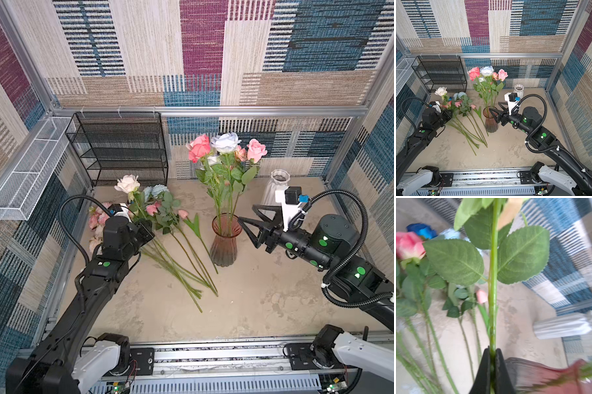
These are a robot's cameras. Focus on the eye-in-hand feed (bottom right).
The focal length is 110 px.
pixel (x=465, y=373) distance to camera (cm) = 28
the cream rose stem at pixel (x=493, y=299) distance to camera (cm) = 8
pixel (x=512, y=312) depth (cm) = 48
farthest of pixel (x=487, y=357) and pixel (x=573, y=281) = pixel (x=573, y=281)
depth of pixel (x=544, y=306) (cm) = 73
